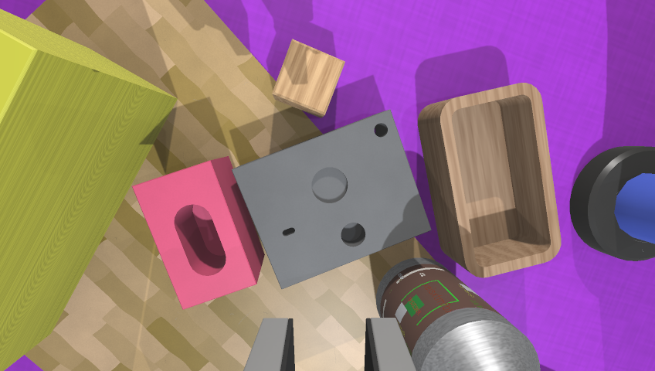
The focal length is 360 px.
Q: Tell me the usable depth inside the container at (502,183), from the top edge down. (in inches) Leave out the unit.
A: 1.4
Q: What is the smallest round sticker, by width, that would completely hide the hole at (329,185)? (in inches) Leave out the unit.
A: 0.9
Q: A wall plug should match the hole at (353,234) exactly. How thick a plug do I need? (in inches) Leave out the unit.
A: 0.7
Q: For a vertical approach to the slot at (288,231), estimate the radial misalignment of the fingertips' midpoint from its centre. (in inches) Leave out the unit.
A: 0.6
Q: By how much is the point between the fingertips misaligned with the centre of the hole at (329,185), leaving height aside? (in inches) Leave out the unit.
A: 1.3
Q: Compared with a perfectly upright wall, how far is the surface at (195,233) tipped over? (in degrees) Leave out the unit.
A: 0
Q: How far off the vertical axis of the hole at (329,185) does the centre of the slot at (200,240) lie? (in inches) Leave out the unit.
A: 3.3
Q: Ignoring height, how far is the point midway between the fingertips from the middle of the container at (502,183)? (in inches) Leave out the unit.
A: 5.2
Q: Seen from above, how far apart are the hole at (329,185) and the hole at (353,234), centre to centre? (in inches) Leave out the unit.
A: 1.5
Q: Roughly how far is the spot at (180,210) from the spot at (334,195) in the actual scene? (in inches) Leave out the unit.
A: 3.8
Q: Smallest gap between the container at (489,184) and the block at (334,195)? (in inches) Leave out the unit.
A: 0.7
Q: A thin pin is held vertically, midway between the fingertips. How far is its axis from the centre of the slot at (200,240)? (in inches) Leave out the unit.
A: 2.6
